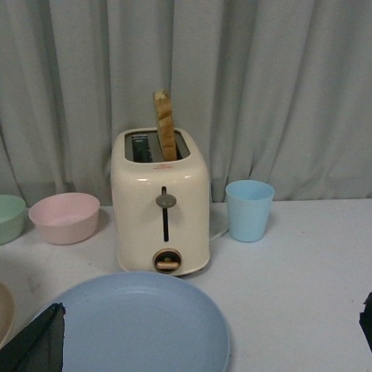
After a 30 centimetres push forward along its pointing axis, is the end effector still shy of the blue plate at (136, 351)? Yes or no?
No
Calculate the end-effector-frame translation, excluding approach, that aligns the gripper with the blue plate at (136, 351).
Move the gripper 4 centimetres to the left and 26 centimetres down.
